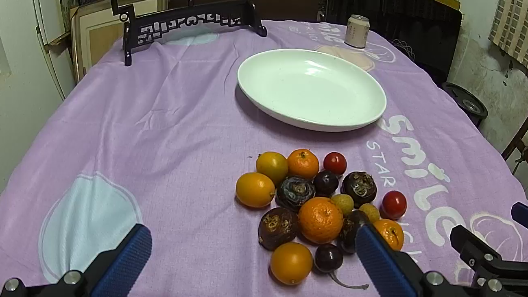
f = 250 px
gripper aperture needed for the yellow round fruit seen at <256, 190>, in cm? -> 3.9 centimeters.
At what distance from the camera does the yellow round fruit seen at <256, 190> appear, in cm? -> 24.1 centimeters.
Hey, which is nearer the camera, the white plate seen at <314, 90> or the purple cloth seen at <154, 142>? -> The purple cloth.
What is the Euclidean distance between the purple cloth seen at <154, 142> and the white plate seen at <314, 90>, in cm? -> 27.8 centimeters.
